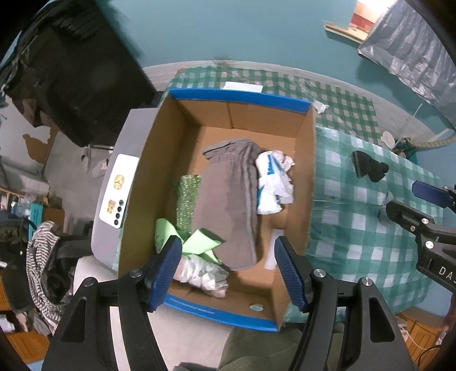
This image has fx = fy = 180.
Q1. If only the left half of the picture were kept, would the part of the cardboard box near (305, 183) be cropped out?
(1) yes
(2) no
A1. 1

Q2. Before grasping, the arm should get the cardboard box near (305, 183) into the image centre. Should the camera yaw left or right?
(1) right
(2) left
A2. 1

